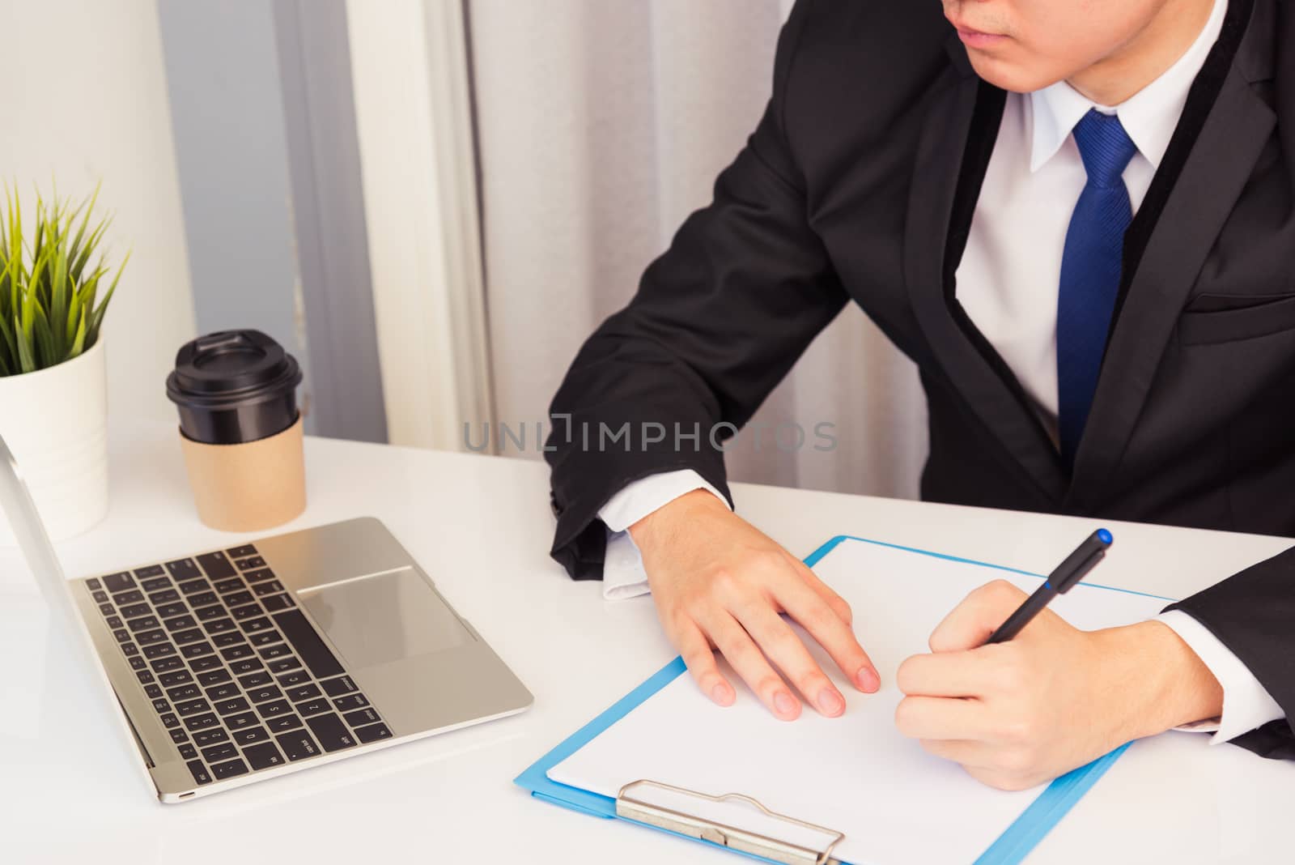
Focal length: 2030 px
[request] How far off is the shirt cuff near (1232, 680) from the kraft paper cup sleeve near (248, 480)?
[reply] 0.64 meters
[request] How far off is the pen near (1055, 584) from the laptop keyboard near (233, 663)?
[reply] 0.48 meters
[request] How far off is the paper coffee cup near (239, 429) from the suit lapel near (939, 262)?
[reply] 0.49 meters
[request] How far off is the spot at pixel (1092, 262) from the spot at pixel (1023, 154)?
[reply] 0.10 meters
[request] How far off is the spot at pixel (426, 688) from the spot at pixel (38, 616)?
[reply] 0.22 meters
